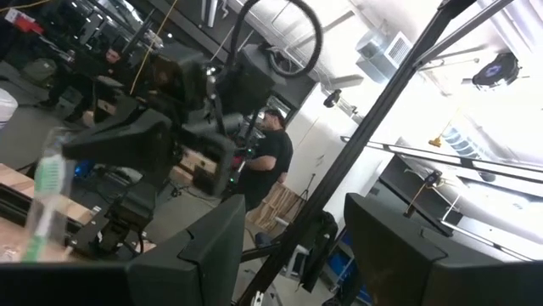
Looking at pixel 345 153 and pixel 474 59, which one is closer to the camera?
pixel 345 153

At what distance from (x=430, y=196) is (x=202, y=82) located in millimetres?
6220

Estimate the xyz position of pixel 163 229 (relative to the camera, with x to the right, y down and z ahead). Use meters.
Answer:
(-1.091, 0.736, 2.718)

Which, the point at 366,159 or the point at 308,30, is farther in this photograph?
the point at 366,159

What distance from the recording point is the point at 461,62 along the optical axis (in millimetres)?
2749

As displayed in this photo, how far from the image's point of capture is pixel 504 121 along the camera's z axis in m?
2.928

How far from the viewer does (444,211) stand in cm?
546.5

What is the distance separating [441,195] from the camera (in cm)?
544.9

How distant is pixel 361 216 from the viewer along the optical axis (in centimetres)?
9.0

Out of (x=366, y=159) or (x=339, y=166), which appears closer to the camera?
(x=339, y=166)

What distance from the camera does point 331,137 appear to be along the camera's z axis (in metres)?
5.210

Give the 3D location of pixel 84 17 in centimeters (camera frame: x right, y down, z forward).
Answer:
(-270.4, -197.5, 389.4)

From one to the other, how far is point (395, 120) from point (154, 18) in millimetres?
3961

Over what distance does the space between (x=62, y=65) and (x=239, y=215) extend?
4.761 metres

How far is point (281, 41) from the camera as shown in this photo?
15.986 ft

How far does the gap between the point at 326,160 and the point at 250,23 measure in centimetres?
284.6

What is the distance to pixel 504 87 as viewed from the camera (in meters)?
2.301

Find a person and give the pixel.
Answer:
(271, 157)
